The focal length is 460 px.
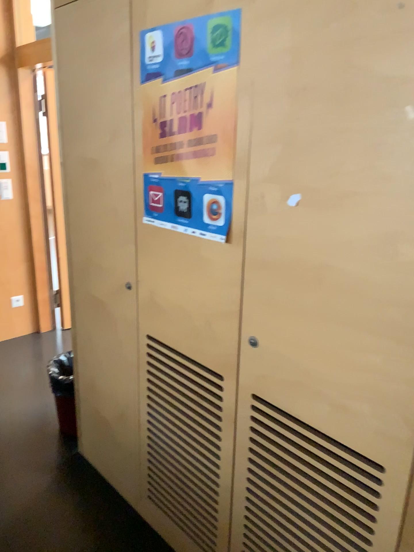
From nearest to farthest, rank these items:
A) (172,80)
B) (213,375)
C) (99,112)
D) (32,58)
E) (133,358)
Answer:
(172,80)
(213,375)
(99,112)
(133,358)
(32,58)

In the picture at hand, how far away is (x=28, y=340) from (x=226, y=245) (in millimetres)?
2822

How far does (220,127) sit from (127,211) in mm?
539

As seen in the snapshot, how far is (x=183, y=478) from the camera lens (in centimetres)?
172

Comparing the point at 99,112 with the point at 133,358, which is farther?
the point at 133,358

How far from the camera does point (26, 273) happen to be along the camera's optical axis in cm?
365

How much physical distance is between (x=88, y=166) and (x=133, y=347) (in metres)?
0.74

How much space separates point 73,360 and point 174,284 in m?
0.99

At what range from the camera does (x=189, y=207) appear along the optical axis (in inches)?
55.3

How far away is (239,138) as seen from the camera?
1206 mm

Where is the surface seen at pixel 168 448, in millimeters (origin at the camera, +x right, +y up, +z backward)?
(-146, -687, -1767)

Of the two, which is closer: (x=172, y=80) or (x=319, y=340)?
(x=319, y=340)

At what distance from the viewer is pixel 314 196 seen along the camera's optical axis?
1.07 m

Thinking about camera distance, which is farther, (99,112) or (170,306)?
(99,112)

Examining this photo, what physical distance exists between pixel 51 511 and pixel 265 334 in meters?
1.42

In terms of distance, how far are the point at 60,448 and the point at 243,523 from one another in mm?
1255

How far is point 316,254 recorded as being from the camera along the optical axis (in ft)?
3.57

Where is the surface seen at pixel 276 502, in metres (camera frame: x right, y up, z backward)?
(0.21, -0.69, -1.36)

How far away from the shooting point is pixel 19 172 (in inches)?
136

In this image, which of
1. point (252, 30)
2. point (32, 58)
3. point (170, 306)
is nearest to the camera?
point (252, 30)

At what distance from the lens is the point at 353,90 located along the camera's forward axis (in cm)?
95

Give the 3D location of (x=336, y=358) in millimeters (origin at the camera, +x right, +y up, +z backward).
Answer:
(312, -211, -1099)

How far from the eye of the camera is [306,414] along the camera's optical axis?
120 centimetres
